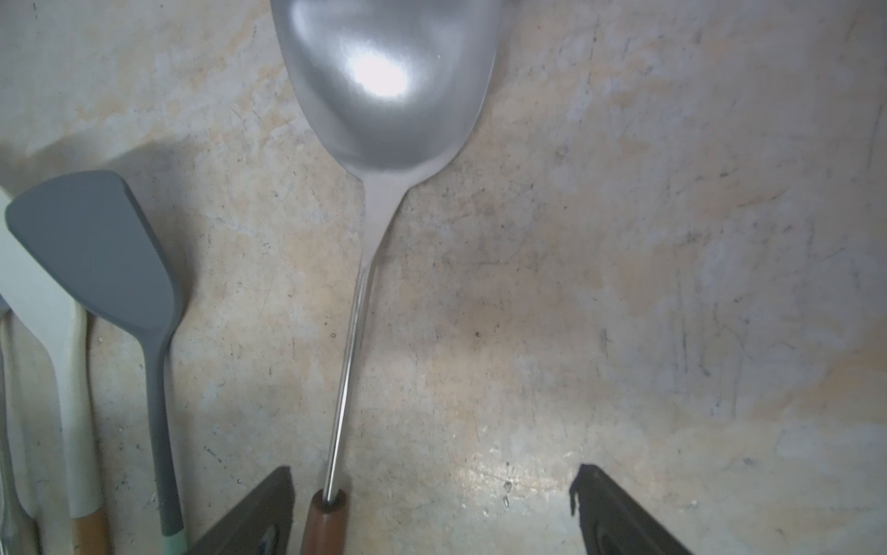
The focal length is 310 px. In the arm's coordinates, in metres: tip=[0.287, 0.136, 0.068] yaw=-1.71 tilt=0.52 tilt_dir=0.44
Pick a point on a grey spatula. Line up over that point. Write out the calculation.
Grey spatula: pixel (78, 222)
Going straight down, the gripper lands at: (475, 405)
Offset right in the image ≈ -0.209 m
Offset up in the image ≈ 0.083 m
Image right, in the arm's axes = (cos(yaw), sin(yaw)) = (cos(-1.71), sin(-1.71)) = (-0.139, -0.990)
Image up, in the arm's axes = (-sin(yaw), cos(yaw)) = (0.990, -0.139)
Move = offset right · image right + offset up · image up = -0.209 · (-0.139, -0.990) + 0.083 · (0.990, -0.139) = (0.111, 0.195) m
Target = tip + move = (0.287, 0.136) + (0.111, 0.195) = (0.398, 0.331) m
Distance to move = √(0.111² + 0.195²) = 0.224 m
Already lined up (within 0.02 m)? 0.224 ≥ 0.02, so no
